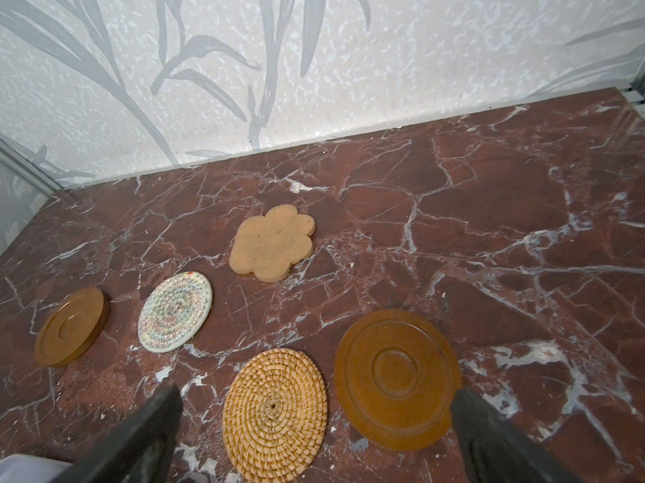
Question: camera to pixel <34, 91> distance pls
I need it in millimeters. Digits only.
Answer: 504

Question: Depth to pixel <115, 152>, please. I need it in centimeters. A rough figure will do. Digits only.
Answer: 60

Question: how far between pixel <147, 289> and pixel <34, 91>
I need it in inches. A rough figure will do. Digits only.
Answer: 18

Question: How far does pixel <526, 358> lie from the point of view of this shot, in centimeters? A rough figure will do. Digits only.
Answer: 24

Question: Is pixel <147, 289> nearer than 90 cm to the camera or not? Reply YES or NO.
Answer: YES.

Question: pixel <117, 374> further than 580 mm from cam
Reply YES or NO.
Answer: NO.

